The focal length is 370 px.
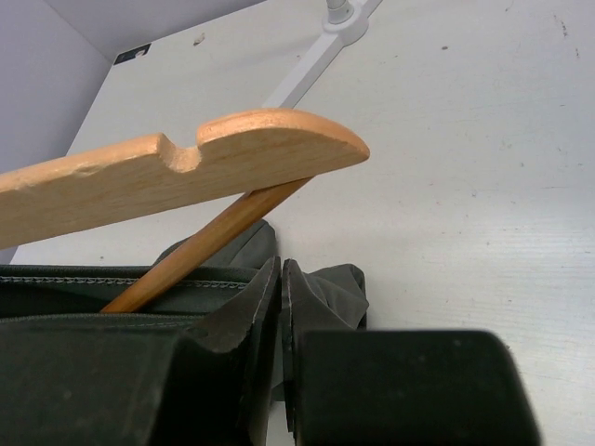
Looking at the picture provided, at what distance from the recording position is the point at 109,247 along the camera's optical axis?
1.741 feet

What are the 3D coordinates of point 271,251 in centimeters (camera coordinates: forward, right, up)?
(37.7, -2.8, -2.3)

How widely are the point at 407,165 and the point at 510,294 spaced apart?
0.155 meters

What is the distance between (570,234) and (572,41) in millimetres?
206

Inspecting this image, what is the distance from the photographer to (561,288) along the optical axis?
0.267 metres

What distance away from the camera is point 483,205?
1.045 ft

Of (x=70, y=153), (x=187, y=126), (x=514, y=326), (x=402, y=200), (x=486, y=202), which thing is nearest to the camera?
(x=514, y=326)

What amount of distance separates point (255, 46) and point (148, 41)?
13.44 inches

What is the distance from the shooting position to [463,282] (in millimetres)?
299

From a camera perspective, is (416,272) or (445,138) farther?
(445,138)

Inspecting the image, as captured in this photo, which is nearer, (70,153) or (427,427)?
(427,427)

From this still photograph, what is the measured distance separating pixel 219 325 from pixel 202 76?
0.628m

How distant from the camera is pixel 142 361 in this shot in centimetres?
3.7

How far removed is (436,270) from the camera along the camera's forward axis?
0.313 metres

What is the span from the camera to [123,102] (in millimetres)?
714

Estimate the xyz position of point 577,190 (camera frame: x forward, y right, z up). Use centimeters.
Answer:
(29.0, 22.6, 3.1)

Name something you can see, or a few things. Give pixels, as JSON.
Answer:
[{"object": "t-shirt", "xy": [325, 291]}]

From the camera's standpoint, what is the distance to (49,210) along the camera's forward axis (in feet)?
0.344
